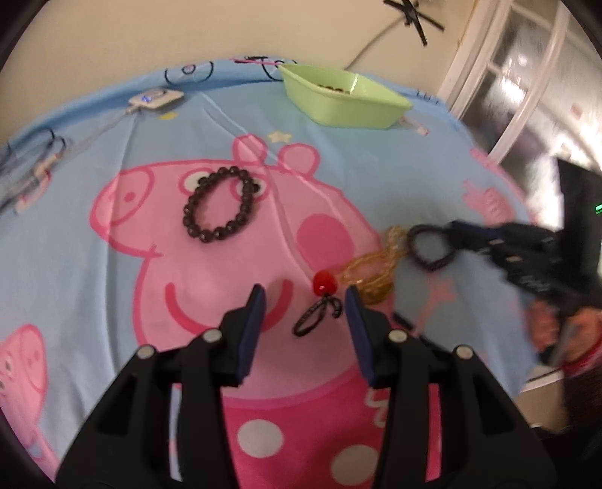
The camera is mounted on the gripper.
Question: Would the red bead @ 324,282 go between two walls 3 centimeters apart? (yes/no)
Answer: yes

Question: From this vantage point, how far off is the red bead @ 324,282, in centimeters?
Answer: 13.0 centimeters from the camera.

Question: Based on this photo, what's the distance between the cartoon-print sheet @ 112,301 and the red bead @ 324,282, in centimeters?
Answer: Just about 13.1 centimeters.

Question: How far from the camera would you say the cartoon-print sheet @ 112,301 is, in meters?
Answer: The cartoon-print sheet @ 112,301 sits about 0.102 meters away.

